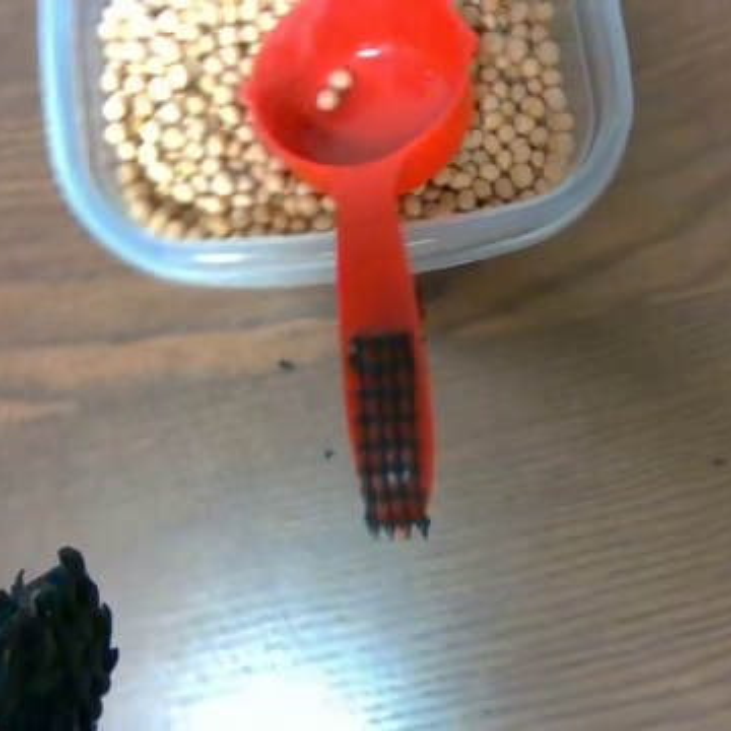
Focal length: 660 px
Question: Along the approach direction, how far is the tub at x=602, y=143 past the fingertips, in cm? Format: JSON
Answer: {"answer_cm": 11.8}

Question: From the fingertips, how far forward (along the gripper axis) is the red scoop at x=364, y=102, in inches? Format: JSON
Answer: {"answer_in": 6.0}

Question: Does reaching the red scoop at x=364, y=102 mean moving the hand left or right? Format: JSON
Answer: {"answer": "left"}

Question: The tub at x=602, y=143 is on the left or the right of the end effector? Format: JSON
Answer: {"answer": "right"}

